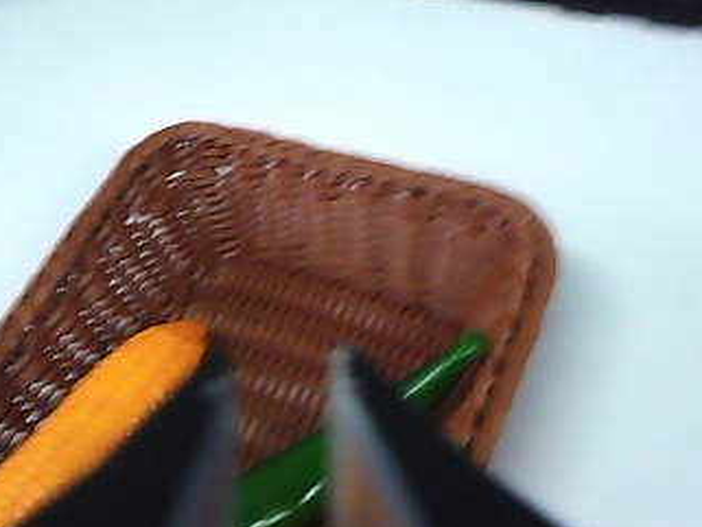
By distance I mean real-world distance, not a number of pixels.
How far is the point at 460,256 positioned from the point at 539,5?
0.216 m

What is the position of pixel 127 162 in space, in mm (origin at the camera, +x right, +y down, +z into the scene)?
(-98, -44, 425)

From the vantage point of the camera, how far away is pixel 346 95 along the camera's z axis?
530 mm

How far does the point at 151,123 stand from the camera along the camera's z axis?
0.538 m

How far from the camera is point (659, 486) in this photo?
1.260 feet

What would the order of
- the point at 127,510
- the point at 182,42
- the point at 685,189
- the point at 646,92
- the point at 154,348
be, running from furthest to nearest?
the point at 182,42 > the point at 646,92 > the point at 685,189 > the point at 154,348 > the point at 127,510

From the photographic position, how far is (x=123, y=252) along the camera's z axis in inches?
16.63

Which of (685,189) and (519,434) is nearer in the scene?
(519,434)

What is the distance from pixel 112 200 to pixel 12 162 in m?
0.146

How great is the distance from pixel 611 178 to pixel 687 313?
0.079 meters

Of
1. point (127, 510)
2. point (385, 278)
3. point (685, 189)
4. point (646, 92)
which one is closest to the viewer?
point (127, 510)

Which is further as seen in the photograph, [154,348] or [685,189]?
[685,189]

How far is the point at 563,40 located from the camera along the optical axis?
1.747 feet

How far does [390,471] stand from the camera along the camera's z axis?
9.7 centimetres

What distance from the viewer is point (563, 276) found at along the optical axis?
44.4cm

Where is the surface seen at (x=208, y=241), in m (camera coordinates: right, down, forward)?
(-0.066, -0.010, 0.454)

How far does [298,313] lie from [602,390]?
12.9cm

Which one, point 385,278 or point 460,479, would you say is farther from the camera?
point 385,278

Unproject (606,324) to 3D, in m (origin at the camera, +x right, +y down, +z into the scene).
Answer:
(0.107, 0.025, 0.427)

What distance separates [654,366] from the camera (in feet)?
1.355

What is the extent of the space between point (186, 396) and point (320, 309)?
1.062ft

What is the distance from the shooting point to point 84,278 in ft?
1.332

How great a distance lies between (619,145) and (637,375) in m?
0.126
